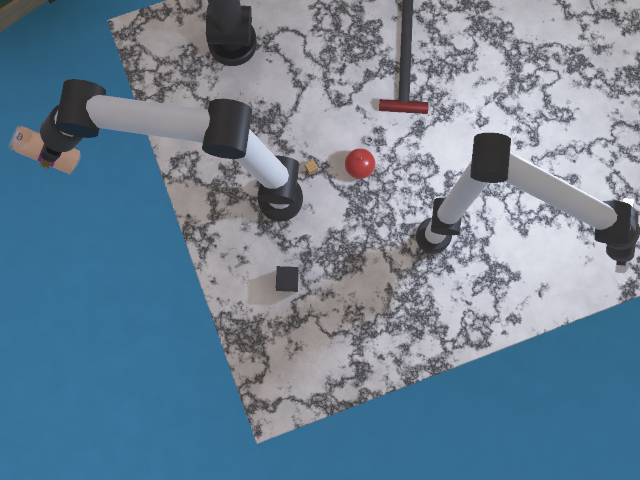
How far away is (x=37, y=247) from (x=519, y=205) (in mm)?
1417

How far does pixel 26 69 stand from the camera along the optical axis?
267.2cm

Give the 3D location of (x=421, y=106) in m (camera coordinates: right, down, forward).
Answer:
(0.229, -0.301, 1.963)

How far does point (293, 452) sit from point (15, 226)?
1048 mm

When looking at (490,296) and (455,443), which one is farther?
(455,443)

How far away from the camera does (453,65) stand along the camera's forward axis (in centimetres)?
201.4

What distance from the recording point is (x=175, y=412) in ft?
8.090

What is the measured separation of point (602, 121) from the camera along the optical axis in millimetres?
1992

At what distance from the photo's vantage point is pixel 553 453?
2.462 m

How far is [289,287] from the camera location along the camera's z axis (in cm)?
185.1

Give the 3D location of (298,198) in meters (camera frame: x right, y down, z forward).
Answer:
(-0.047, -0.091, 1.904)

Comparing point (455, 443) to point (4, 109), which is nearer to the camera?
point (455, 443)

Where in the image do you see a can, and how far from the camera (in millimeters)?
(35, 145), 1738 millimeters

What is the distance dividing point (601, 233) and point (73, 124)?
0.934m

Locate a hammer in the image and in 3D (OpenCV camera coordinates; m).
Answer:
(405, 70), at (0.194, -0.386, 1.982)

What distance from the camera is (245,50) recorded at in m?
1.974

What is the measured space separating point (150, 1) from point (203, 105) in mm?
905

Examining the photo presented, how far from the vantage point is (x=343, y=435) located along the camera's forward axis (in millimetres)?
2461

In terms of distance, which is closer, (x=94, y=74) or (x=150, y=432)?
(x=150, y=432)
